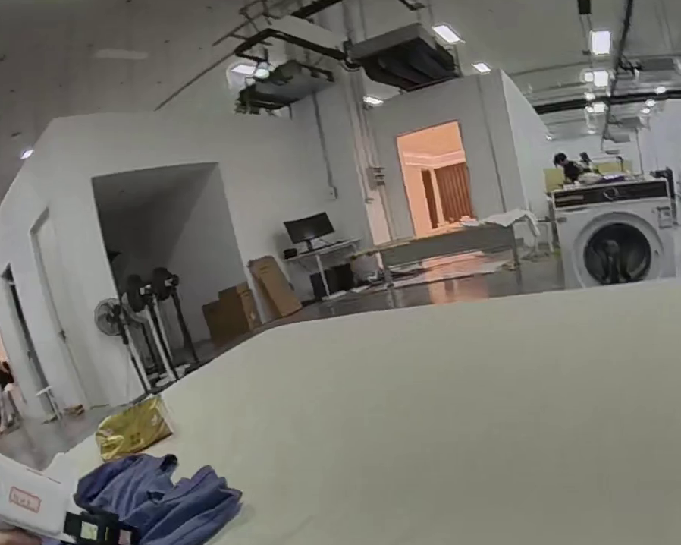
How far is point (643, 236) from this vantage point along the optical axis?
1.802 m

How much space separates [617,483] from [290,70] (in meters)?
6.918

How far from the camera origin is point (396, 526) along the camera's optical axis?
33.6 centimetres

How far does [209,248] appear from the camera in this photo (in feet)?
20.826

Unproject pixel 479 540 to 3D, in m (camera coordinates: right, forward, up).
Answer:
(0.101, 0.281, -0.210)

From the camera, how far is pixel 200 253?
21.143 ft

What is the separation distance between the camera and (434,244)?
224.3 cm

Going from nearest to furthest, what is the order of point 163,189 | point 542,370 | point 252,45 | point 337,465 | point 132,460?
point 337,465, point 542,370, point 132,460, point 252,45, point 163,189

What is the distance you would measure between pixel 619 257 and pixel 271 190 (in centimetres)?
554.8

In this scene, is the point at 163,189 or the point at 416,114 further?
the point at 416,114

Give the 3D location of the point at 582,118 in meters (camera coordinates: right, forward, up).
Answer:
(4.289, 7.236, 3.242)

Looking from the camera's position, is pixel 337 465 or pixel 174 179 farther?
pixel 174 179

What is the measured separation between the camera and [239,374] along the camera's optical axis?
107.7 cm

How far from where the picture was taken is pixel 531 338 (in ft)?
2.331

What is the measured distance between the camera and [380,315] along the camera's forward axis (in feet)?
4.229

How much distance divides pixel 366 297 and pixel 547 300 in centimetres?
493.3

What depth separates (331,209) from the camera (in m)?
7.536

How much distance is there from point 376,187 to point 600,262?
5.796m

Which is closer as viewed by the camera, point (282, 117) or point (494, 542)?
point (494, 542)

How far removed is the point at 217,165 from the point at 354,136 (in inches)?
92.32

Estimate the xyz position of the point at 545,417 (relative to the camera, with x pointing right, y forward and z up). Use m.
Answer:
(0.231, 0.431, -0.162)

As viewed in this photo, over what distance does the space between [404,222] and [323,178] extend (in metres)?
1.611

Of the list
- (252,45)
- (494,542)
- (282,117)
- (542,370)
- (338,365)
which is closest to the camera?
(494,542)
